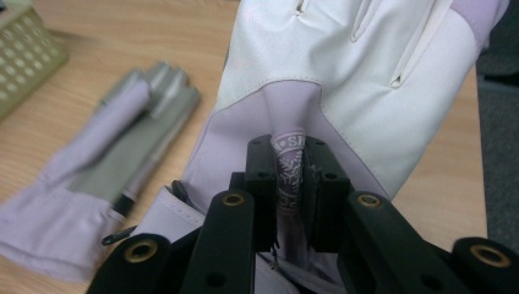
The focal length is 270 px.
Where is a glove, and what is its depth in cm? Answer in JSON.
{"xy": [58, 217], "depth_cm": 22.4}
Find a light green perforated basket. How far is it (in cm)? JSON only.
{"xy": [33, 56], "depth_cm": 35.9}
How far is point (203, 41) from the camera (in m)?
0.392
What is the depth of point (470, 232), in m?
0.210
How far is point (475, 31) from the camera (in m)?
0.121
